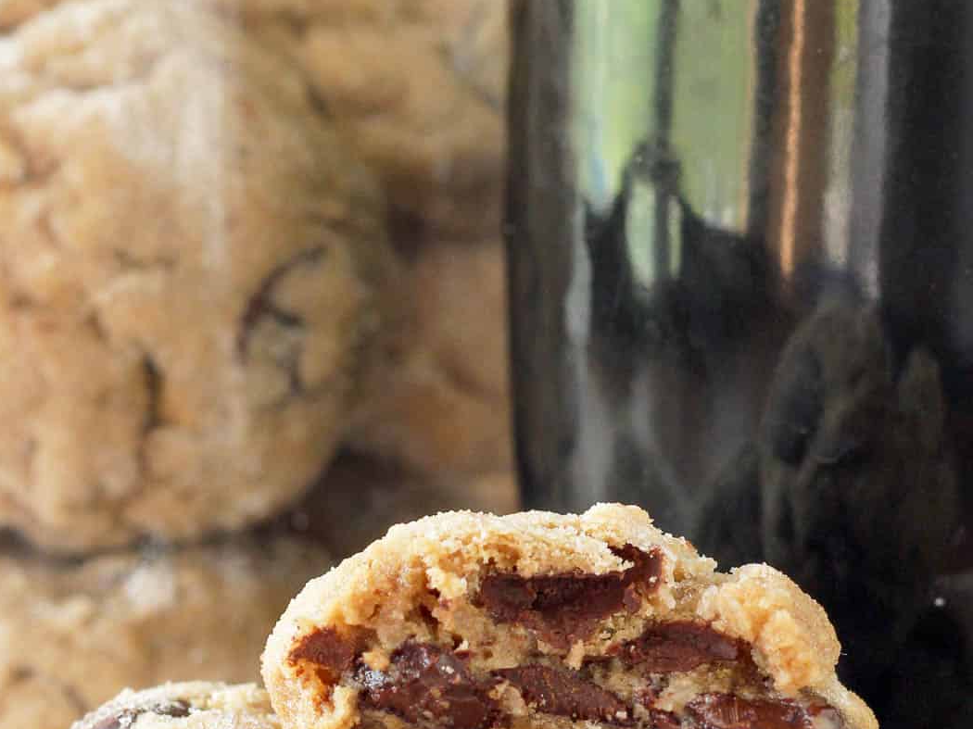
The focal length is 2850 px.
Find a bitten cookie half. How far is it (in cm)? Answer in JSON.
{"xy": [568, 664], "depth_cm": 29.1}
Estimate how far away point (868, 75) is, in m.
0.306
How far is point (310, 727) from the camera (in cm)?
28.9
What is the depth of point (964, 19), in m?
0.301
